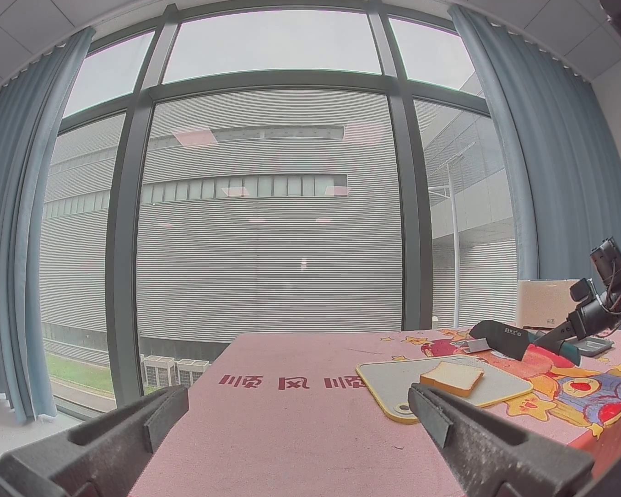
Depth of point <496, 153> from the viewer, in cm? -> 123.7 cm.
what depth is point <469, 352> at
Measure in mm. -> 455 mm.
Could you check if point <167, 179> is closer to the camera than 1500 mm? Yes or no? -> Yes.
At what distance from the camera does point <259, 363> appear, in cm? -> 42.7 cm.
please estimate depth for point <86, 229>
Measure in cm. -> 103.8 cm.
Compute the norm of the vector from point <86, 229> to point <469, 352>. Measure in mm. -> 1792 mm.
